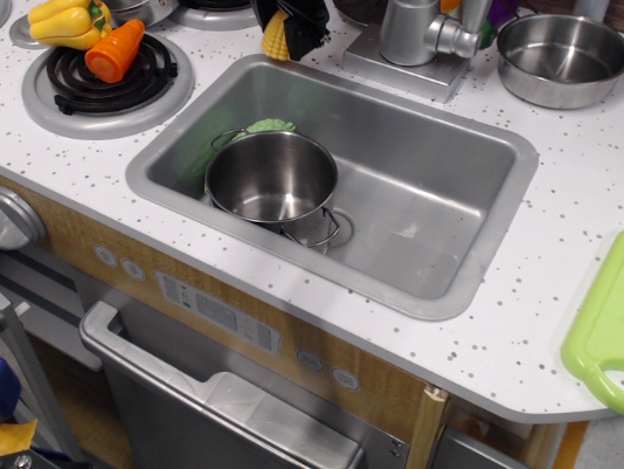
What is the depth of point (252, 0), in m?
0.56
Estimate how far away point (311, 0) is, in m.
0.52
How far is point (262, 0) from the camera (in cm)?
56.1
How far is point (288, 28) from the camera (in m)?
0.54
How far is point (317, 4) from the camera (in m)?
0.51
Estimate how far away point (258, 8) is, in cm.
56.6
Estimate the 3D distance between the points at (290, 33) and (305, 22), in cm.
1.8
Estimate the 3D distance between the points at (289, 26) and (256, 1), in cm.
4.7
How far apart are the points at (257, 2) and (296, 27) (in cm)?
5.4
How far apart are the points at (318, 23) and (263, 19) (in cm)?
8.8
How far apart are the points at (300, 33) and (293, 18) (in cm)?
1.3
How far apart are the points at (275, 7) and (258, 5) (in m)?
0.02
